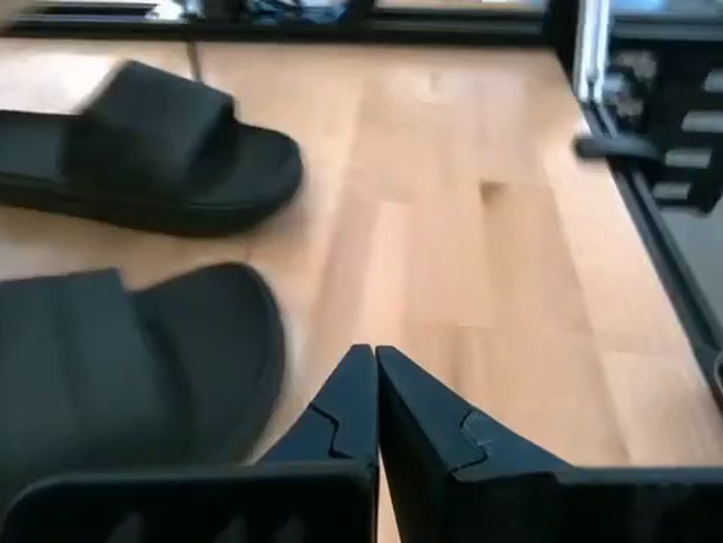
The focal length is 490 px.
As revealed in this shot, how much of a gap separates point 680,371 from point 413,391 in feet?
0.653

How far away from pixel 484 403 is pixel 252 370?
10.0cm

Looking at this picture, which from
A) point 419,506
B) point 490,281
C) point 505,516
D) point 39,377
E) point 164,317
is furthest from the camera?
point 490,281

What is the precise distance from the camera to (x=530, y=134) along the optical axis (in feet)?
1.262

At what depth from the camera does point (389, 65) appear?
0.479 meters

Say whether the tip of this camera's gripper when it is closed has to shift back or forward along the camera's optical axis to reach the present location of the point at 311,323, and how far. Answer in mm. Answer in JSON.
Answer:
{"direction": "forward", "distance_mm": 131}

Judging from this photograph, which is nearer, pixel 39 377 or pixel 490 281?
pixel 39 377

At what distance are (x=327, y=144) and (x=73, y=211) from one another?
181mm

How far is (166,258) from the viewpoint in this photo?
0.885 ft

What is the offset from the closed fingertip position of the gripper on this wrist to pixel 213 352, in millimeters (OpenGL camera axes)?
(-68, -15, -100)

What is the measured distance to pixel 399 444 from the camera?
0.266 feet

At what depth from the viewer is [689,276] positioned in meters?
0.272

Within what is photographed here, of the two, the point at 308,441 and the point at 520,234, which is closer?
the point at 308,441

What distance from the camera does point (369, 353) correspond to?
10.0 cm

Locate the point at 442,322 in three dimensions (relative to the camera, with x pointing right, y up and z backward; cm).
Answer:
(3.9, -2.5, -24.4)

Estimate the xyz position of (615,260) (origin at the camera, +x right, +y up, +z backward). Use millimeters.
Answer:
(141, 6, -280)

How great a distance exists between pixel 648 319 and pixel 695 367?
0.030 m

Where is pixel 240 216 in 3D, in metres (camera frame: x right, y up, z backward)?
(-0.071, 0.032, -0.279)

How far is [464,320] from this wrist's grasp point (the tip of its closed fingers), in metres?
0.143

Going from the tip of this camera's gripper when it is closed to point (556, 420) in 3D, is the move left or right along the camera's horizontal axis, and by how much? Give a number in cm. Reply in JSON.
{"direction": "right", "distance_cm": 7.8}

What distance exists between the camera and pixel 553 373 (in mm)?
224

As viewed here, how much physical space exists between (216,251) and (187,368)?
91mm

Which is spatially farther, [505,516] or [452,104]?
[452,104]

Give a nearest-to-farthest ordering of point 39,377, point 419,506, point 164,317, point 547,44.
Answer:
point 419,506, point 39,377, point 164,317, point 547,44

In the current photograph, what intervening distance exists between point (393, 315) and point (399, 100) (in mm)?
246

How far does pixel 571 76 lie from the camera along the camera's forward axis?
1.505 feet

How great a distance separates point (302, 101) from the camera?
417 mm
